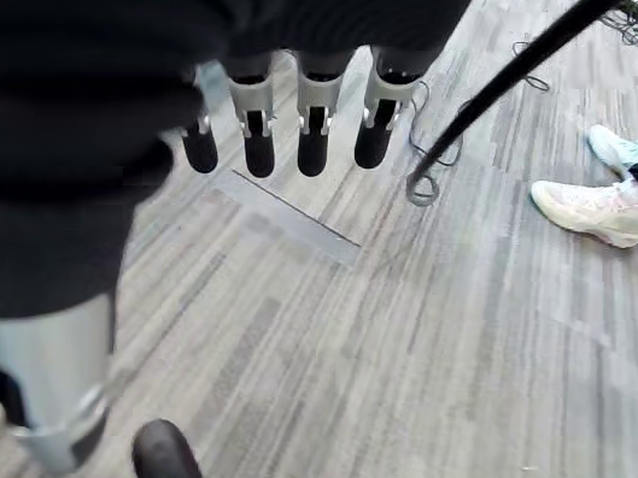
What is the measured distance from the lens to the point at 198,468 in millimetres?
458

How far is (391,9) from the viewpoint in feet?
0.249

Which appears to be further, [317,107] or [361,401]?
[361,401]

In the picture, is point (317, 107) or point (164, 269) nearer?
point (317, 107)

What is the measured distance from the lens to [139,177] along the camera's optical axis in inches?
2.84

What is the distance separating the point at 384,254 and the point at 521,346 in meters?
0.295

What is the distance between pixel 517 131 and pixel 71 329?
1.190 m

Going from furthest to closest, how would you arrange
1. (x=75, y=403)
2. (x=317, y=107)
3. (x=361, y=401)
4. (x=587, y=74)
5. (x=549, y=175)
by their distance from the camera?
(x=587, y=74) > (x=549, y=175) > (x=361, y=401) > (x=317, y=107) > (x=75, y=403)

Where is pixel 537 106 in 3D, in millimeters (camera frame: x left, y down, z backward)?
(-649, -395, -1158)

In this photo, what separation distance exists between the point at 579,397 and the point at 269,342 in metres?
0.548

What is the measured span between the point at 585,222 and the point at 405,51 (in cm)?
100.0

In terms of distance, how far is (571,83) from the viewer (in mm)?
1295

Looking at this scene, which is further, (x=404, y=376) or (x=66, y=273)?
(x=404, y=376)

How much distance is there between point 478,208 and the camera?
867 mm

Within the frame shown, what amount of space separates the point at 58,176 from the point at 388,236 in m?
0.719

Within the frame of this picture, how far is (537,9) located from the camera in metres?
1.561

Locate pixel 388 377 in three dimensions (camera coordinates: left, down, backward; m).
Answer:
(-0.109, 0.218, -0.591)

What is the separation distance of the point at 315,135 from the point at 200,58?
3.98 inches

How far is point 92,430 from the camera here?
101 mm

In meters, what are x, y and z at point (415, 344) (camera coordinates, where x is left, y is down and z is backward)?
(-0.162, 0.179, -0.637)

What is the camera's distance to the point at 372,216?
773mm

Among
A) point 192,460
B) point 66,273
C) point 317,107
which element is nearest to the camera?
point 66,273

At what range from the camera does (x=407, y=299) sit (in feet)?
2.251
